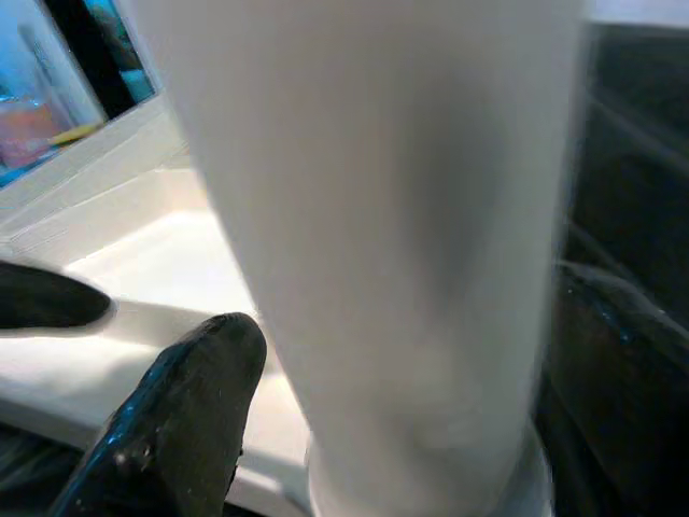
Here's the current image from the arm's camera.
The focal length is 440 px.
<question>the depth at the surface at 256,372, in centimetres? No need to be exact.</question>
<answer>10 centimetres</answer>
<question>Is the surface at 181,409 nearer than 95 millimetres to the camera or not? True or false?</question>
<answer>True</answer>
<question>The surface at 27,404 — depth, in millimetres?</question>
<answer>184 millimetres</answer>
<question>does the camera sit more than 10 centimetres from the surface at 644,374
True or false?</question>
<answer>False</answer>
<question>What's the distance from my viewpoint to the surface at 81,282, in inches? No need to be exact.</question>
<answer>6 inches</answer>
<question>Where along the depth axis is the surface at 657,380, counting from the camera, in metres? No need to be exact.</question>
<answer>0.06 metres</answer>
